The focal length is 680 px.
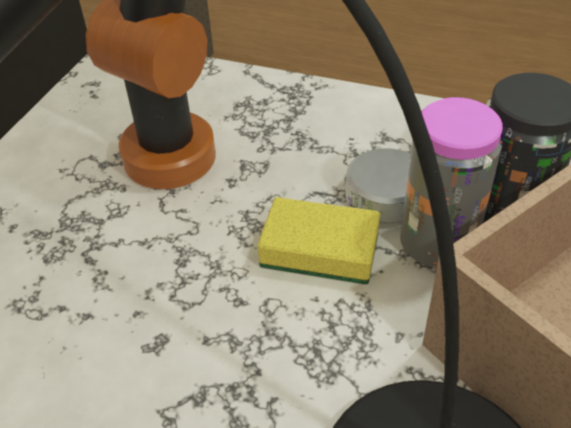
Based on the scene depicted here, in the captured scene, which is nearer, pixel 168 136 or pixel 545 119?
pixel 545 119

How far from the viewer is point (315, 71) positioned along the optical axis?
95.30 inches

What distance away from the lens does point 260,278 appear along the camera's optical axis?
0.653 metres

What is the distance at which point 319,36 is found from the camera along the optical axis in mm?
2583

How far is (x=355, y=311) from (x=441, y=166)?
0.509 ft

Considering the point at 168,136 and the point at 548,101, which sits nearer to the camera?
the point at 548,101

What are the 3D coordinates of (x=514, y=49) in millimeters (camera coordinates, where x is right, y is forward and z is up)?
(829, 2479, 595)

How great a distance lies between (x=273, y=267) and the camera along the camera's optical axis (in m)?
0.657

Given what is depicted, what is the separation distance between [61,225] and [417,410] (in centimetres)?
40.6

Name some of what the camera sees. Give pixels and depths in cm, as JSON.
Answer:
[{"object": "sponge", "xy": [319, 240], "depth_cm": 64.1}, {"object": "jar", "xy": [461, 171], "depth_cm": 56.0}, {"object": "can", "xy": [379, 183], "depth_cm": 69.0}]

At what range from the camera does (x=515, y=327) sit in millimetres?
477

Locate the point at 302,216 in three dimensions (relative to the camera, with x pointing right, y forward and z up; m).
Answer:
(0.017, 0.664, -0.002)

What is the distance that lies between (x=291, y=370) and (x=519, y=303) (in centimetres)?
20.3

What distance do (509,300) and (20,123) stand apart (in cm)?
62.4

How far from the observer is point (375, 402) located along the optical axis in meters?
0.537

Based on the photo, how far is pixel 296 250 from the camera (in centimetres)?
63.4

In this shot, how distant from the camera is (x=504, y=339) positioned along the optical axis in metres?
0.494
